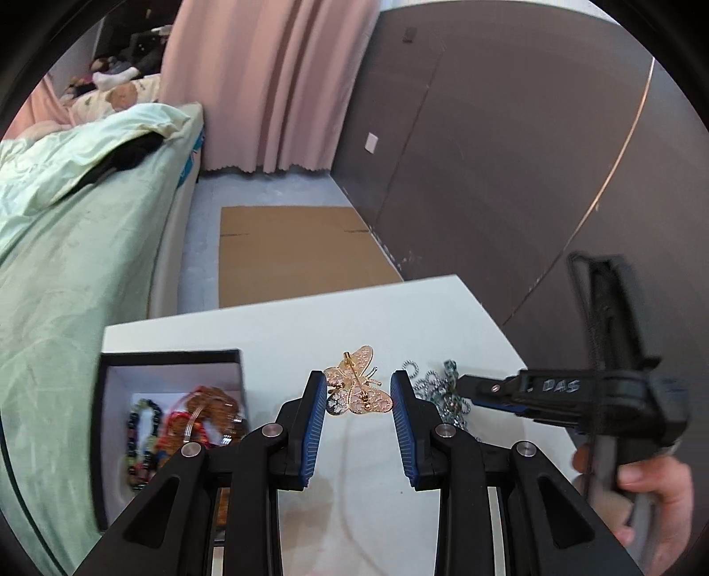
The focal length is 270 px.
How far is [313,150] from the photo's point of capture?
1369 mm

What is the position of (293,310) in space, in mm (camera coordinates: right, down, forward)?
(-62, 2, 261)

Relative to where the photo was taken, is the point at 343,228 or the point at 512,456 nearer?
the point at 512,456

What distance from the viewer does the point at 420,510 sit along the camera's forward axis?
0.536 ft

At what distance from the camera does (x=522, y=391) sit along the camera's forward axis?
5.17 inches

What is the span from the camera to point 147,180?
379 millimetres

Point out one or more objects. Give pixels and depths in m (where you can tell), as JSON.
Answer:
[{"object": "pink curtain", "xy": [275, 84], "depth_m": 0.971}, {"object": "white table", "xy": [355, 324], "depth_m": 0.271}, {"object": "open black jewelry box", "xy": [173, 358], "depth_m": 0.141}, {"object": "gold butterfly brooch", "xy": [360, 384], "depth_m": 0.127}, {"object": "pale green quilt", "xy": [80, 222]}]

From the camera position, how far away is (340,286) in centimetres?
95.4

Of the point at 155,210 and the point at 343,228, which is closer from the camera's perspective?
the point at 155,210

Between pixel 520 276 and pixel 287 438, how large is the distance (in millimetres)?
699

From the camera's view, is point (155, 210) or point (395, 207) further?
point (395, 207)

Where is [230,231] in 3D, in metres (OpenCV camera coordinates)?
(-0.519, -0.318, 1.008)

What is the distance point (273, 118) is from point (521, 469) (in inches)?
60.46

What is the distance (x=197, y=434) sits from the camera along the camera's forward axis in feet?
0.449

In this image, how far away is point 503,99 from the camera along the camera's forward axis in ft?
1.678

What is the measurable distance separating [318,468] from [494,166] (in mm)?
790

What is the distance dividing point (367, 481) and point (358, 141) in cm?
146.9

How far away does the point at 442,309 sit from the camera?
320 mm
